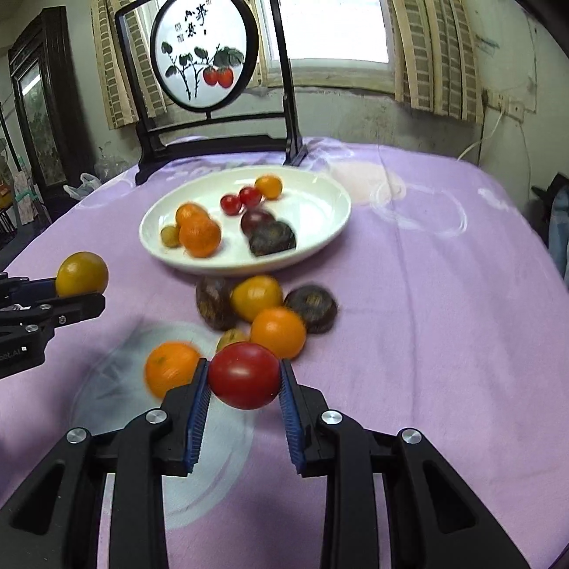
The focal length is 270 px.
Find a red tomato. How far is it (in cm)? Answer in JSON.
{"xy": [245, 380], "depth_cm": 10.1}
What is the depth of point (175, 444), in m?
0.067
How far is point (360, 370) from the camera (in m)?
0.178
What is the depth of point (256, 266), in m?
0.223
